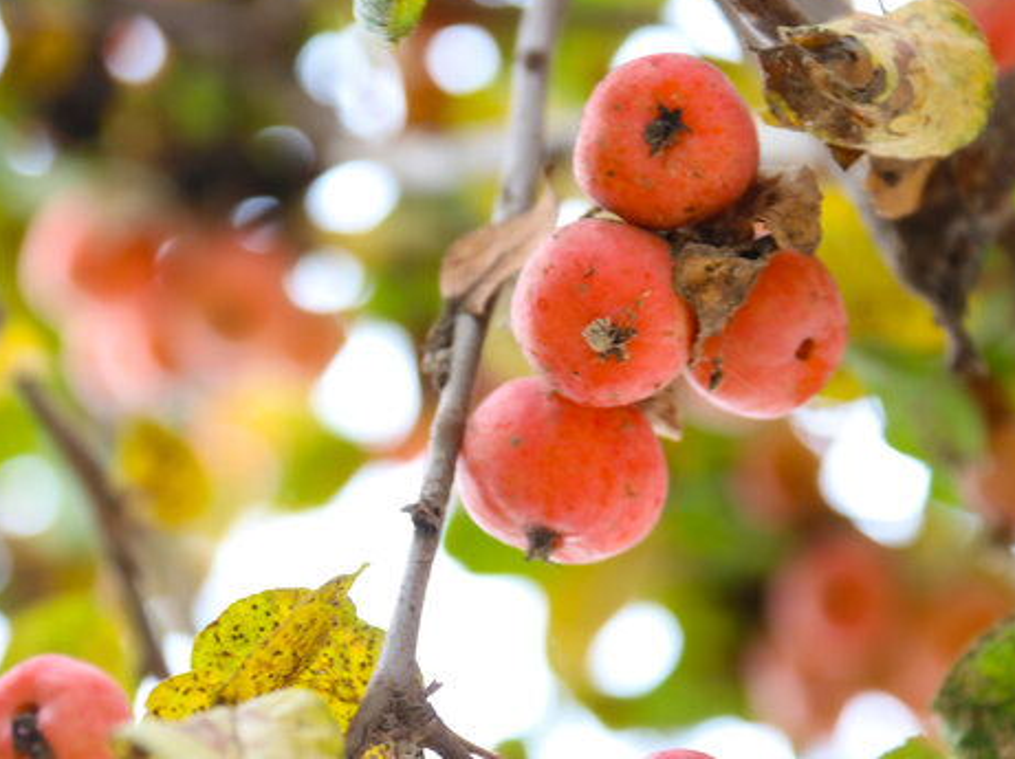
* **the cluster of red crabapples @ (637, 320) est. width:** 0.049 m
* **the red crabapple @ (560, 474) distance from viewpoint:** 0.347 m
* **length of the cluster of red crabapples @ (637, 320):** 0.079 m
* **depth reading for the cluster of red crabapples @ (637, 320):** 0.337 m
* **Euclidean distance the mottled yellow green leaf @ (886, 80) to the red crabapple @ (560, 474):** 0.078 m
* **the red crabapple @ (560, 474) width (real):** 0.032 m
